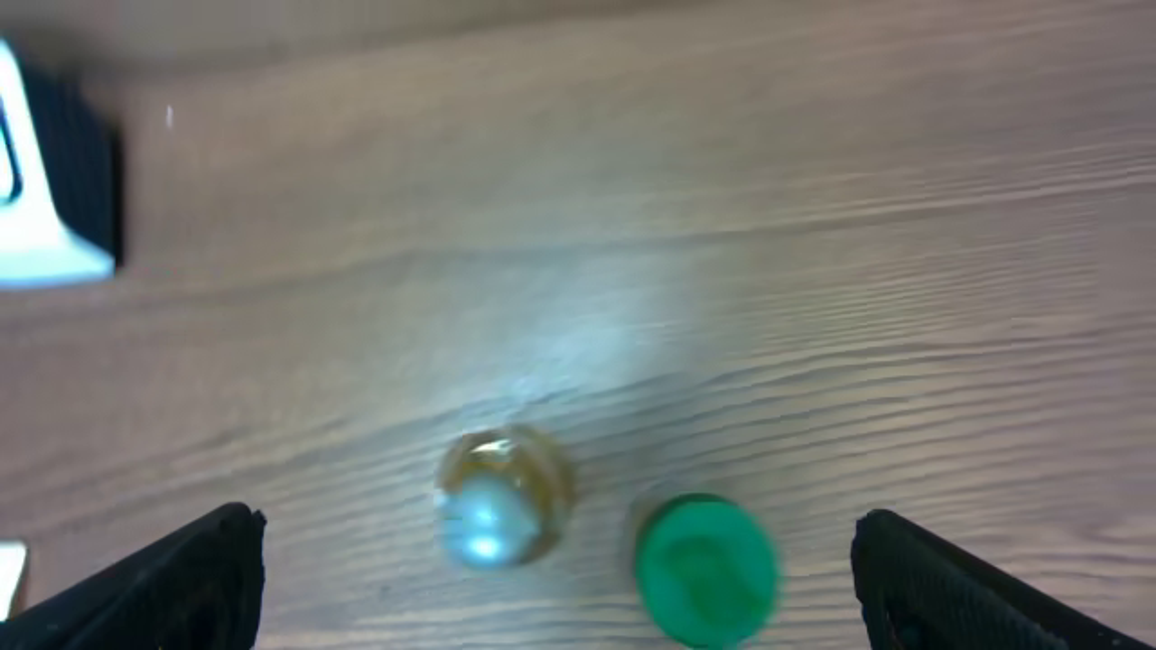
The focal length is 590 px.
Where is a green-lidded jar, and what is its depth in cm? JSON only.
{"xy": [705, 558], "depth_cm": 26.6}
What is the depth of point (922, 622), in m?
0.077
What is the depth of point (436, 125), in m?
0.396
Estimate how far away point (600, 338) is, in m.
0.370
